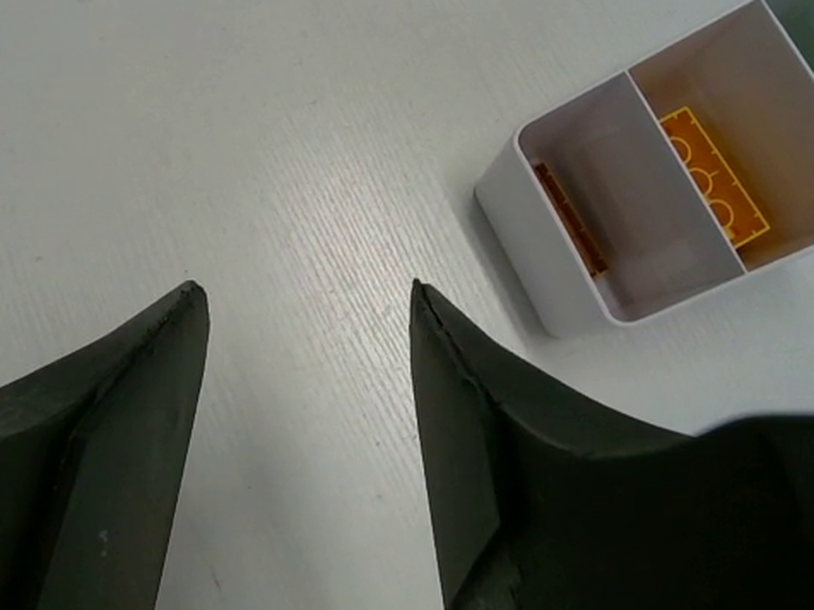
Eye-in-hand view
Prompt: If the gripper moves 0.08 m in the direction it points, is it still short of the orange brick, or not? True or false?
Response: True.

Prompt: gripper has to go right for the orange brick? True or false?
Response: True.

